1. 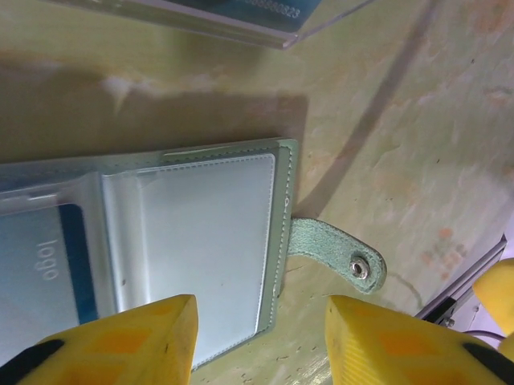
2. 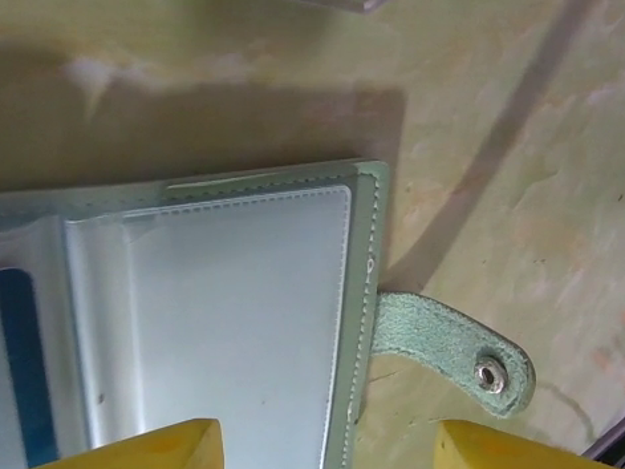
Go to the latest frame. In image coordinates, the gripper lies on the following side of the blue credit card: right.
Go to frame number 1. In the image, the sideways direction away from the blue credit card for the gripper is right.
